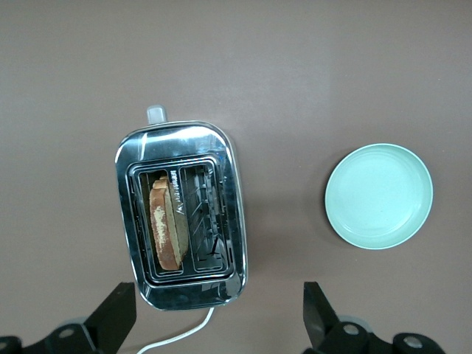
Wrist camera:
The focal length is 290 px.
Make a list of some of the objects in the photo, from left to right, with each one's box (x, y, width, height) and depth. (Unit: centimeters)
silver toaster: [115, 105, 132, 205], 35.5 cm
bread slice: [150, 178, 38, 93], 32.3 cm
mint green plate: [325, 144, 108, 105], 53.6 cm

